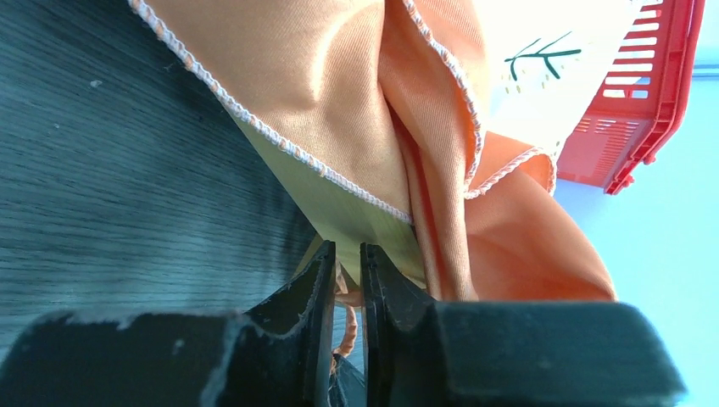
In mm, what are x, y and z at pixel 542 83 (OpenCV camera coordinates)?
(66, -44, 132)

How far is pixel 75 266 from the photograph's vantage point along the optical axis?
0.124 m

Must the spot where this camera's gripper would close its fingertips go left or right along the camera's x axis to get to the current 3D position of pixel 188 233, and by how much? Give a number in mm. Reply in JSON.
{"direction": "left", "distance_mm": 72}

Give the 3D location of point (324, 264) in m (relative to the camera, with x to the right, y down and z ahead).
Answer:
(-0.011, 0.019, 0.116)

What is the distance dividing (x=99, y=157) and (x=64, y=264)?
3.8 cm

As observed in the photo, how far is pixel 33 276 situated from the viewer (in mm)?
114

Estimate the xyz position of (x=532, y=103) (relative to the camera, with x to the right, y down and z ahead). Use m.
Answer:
(0.063, -0.037, 0.133)

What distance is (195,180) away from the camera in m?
0.160

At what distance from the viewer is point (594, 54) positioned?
0.463 ft

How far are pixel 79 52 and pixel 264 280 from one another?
0.136 metres

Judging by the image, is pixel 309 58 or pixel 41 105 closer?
pixel 309 58

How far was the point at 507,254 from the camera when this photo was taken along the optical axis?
11.8 cm

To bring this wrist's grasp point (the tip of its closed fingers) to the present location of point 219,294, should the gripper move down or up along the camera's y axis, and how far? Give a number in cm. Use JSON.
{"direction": "down", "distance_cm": 2.7}

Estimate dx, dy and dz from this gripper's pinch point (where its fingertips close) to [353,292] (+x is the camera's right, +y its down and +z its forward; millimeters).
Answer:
(0, 25, 31)

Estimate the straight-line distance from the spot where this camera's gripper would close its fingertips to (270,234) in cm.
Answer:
7.5

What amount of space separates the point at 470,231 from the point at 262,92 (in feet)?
0.259

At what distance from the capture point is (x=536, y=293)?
11.2 cm

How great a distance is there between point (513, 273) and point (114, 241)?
0.141 m

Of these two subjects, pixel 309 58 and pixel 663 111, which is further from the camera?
pixel 663 111

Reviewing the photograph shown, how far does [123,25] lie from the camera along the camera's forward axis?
4.93 inches

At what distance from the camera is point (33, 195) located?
0.365 ft

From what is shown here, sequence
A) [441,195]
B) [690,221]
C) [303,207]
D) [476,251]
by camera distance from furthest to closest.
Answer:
[690,221] → [303,207] → [476,251] → [441,195]

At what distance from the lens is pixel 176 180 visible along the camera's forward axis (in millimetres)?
152

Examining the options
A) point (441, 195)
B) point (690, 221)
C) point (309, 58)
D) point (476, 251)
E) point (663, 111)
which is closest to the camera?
point (309, 58)

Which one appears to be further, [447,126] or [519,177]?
[519,177]

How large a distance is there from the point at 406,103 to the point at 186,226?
116 mm

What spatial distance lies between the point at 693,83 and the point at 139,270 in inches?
40.42
